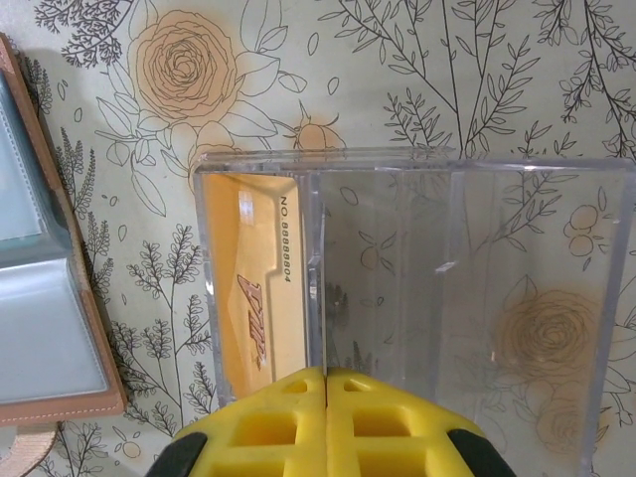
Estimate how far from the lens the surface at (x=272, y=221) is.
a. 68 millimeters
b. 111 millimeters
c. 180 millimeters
b
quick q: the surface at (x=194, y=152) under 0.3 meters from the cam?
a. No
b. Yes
b
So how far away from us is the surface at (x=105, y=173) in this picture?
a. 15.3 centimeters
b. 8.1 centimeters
a
